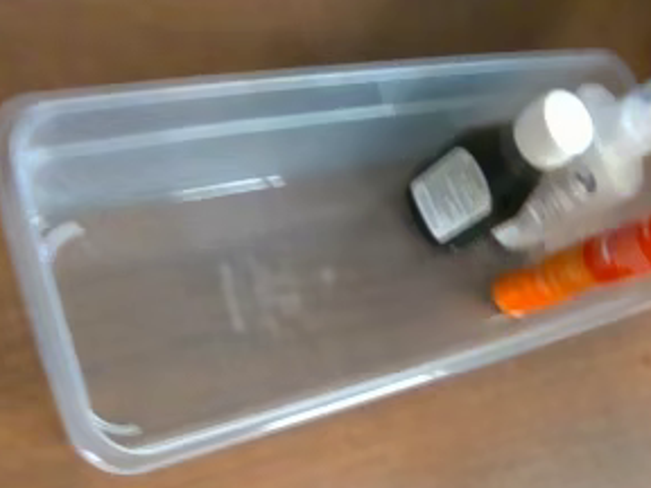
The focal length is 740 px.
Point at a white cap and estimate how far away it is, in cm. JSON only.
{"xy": [550, 127], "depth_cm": 33.5}
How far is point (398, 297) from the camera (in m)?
0.415
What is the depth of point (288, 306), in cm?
38.5
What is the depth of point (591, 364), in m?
0.466
